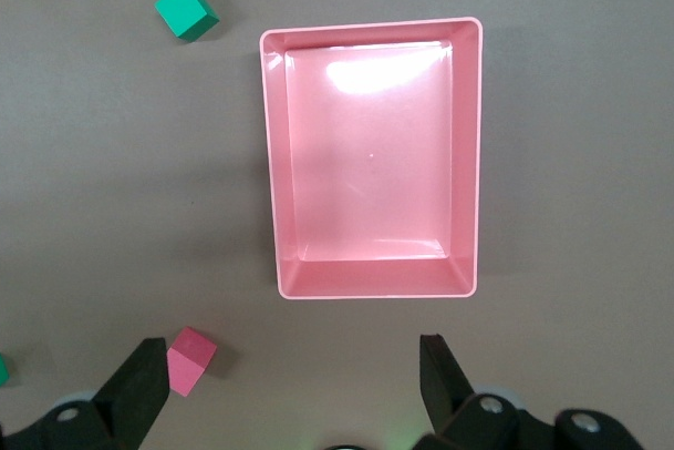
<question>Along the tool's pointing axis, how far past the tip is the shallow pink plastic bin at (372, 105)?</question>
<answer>About 42.6 cm.</answer>
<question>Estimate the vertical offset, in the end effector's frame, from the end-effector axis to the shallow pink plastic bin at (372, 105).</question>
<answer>You'd move 11.8 cm up.</answer>
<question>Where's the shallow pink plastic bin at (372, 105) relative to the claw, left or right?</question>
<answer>Right, judging by the image.</answer>
